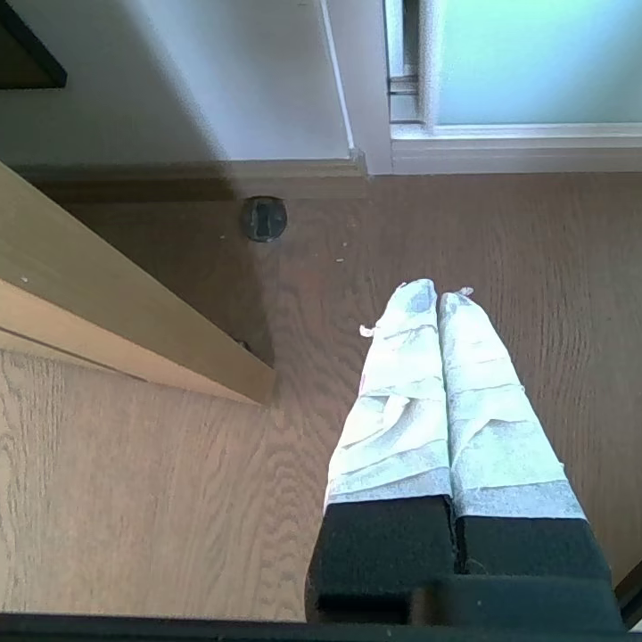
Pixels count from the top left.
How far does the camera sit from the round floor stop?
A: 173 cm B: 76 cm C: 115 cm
B: 76 cm
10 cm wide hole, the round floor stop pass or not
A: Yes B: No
A: Yes
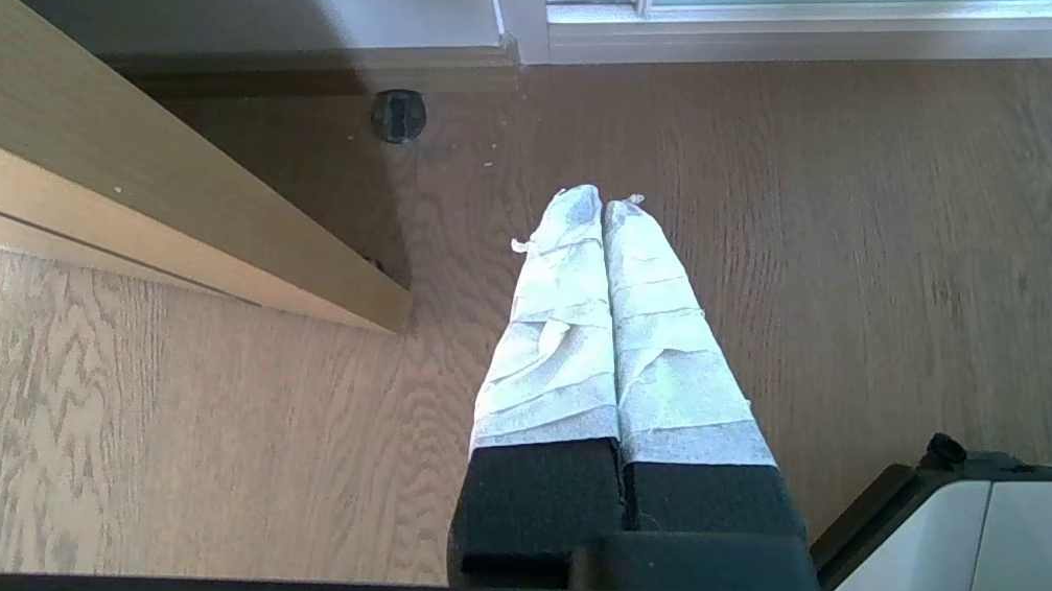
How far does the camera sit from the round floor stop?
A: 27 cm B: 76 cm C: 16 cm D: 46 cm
B: 76 cm
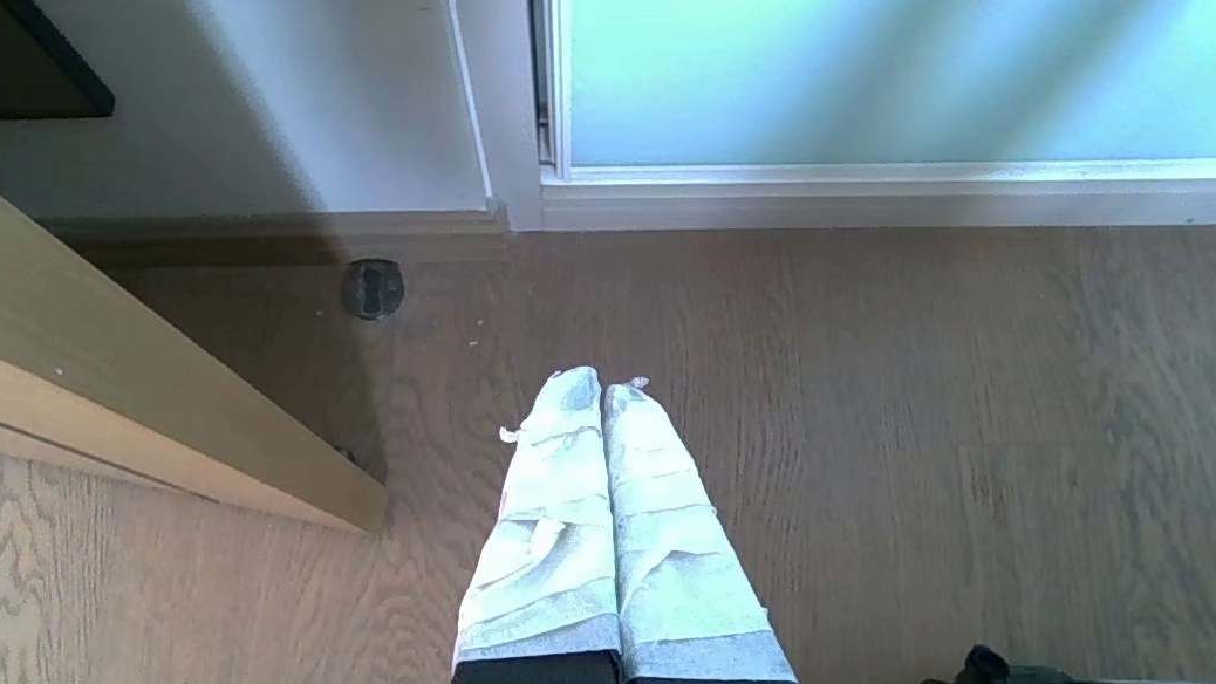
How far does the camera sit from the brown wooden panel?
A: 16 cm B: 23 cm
B: 23 cm
